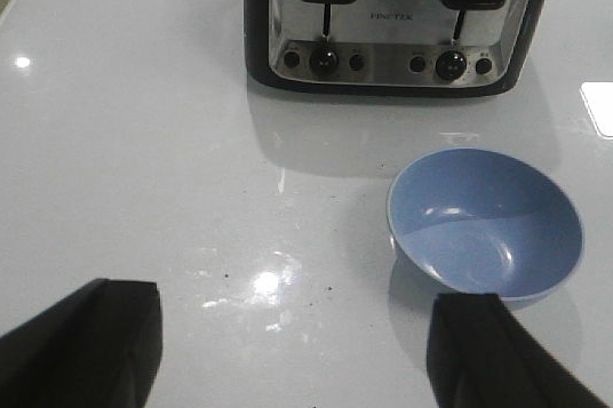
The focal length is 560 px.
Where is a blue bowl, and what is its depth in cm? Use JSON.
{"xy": [477, 216], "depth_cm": 44.7}
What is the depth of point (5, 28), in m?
0.616
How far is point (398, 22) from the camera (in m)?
0.486
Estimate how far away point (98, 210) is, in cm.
45.8
